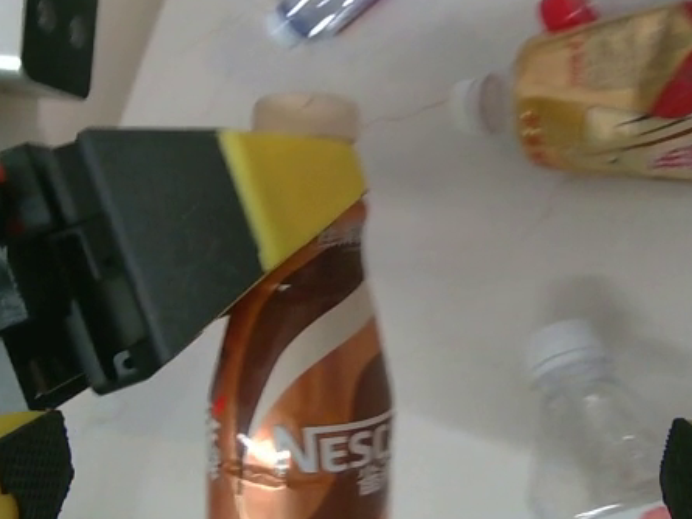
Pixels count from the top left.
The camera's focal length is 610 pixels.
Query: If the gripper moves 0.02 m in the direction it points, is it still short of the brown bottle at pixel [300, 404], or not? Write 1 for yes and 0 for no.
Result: 1
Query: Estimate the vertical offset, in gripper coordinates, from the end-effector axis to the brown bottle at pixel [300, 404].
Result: Down by 0.043 m.
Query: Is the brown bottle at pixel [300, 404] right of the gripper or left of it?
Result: Left.
